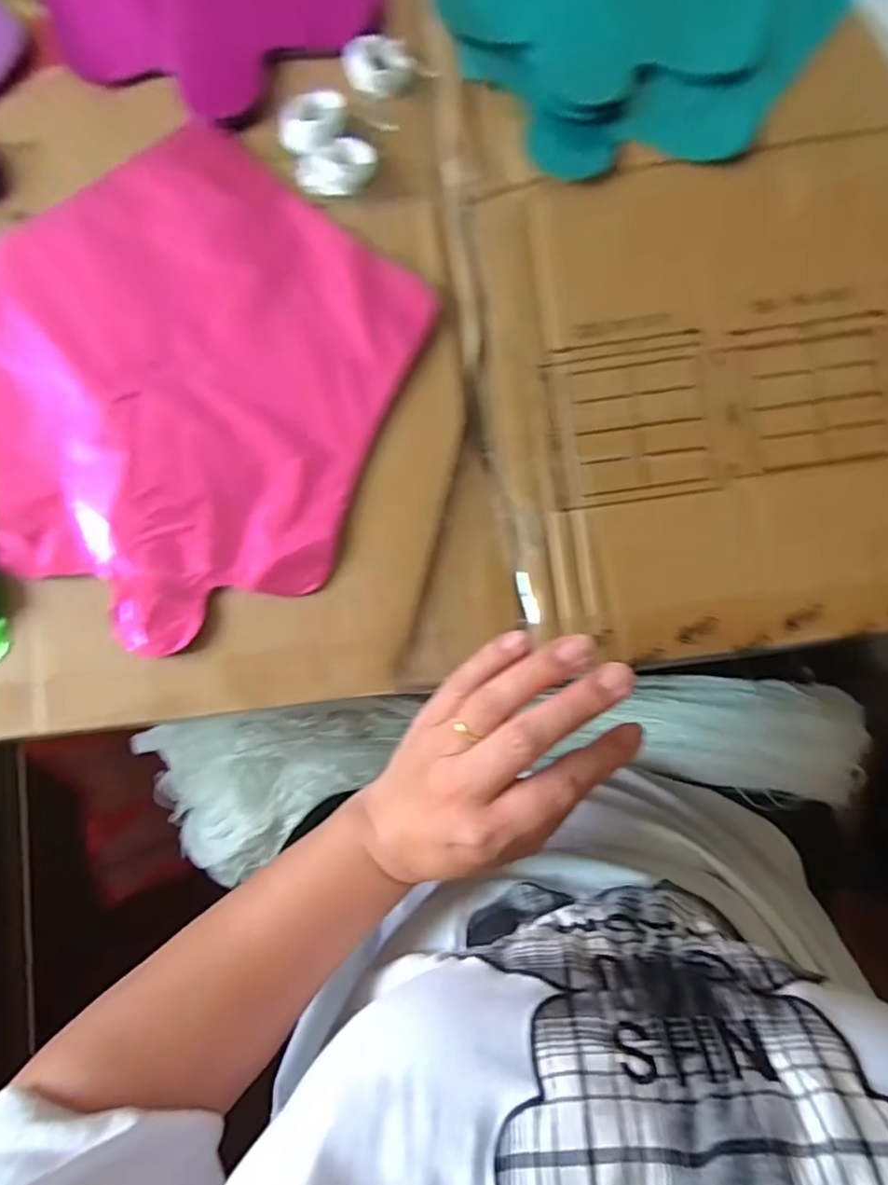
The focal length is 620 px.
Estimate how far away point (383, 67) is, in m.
0.310
